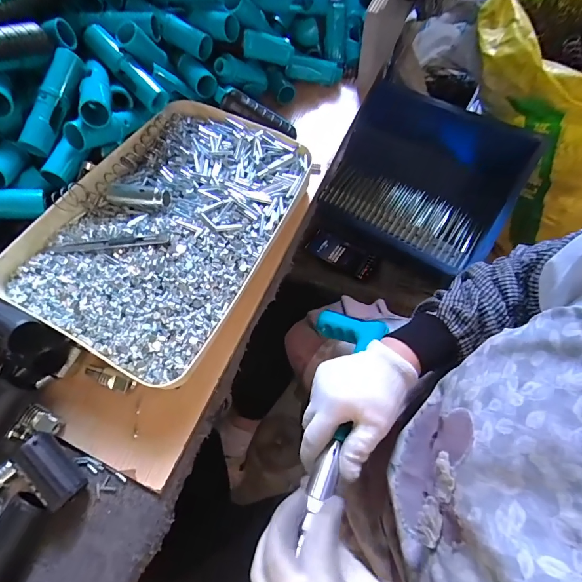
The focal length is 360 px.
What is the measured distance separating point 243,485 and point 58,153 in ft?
2.37

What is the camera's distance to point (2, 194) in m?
0.36

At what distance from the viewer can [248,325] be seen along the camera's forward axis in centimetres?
40.2

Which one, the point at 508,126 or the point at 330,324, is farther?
the point at 508,126

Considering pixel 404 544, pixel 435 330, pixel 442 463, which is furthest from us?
pixel 435 330

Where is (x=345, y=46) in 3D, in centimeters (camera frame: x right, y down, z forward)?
(8.2, -37.0, 55.2)

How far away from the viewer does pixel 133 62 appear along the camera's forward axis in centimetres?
43.2

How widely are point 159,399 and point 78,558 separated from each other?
0.14 metres

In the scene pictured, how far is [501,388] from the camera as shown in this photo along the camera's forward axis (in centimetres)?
26.4

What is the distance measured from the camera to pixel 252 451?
838 mm

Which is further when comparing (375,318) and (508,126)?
(508,126)

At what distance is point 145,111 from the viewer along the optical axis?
1.491 feet

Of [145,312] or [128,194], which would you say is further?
[128,194]

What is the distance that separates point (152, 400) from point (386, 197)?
0.58m

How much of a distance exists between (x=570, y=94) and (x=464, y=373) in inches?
18.59

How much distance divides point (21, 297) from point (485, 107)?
33.58 inches

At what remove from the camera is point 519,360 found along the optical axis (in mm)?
266

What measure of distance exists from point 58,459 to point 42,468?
0.01 meters

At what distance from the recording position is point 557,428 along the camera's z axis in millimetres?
218

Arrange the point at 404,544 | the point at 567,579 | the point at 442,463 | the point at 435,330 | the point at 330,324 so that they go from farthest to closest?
the point at 330,324 > the point at 435,330 > the point at 404,544 > the point at 442,463 > the point at 567,579

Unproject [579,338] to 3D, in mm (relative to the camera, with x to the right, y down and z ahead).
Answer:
(181, 30, 228)

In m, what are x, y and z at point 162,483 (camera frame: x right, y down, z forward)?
(-0.116, 0.173, 0.327)

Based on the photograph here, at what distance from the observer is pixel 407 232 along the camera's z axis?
0.70m
